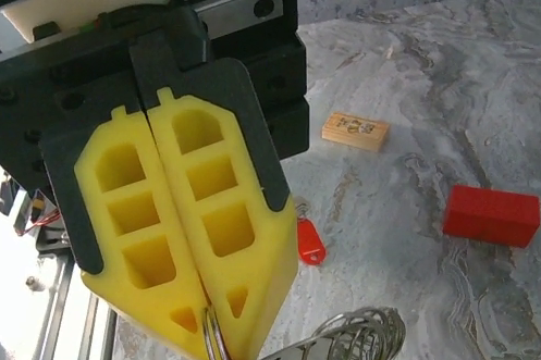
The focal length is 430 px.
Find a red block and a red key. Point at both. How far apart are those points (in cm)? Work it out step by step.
Red block: pixel (488, 215), depth ≈ 31.4 cm
Red key: pixel (311, 249), depth ≈ 34.5 cm
Difference in the image plane ≈ 12.9 cm
Depth difference = 34.5 - 31.4 = 3.1 cm
Straight-line distance = sqrt(difference in the image plane^2 + depth difference^2) = sqrt(12.9^2 + 3.1^2) = 13.3 cm
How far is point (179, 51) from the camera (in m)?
0.105
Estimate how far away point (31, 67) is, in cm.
11.0
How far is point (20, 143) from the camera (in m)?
0.123
